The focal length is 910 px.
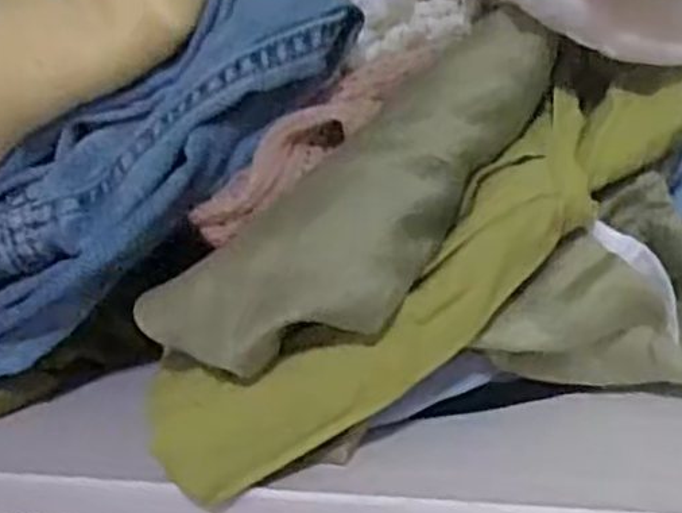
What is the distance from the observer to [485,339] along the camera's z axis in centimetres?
31.8

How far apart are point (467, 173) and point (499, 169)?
14 millimetres

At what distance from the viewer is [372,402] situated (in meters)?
0.305

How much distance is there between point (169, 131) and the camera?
0.340 meters

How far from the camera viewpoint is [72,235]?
0.353m

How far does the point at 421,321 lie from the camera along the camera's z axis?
0.300 m

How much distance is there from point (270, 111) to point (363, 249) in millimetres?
87

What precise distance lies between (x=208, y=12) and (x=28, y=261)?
117mm

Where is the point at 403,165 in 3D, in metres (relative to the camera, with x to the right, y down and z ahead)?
(0.022, -0.030, 0.309)

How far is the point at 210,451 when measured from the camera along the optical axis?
30.1 centimetres

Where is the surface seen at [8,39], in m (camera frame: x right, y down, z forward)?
(-0.113, -0.073, 0.326)

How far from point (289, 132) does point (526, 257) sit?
4.07 inches

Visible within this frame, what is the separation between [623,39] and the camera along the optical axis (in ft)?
1.050

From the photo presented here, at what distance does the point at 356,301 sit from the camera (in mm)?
288

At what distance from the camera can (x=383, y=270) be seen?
293 mm

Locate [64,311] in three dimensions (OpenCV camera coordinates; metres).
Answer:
(-0.109, 0.022, 0.365)

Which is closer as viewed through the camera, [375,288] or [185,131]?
[375,288]

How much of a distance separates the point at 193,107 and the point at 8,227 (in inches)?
3.36

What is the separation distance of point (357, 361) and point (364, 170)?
64 mm

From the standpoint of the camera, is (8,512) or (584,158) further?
(8,512)
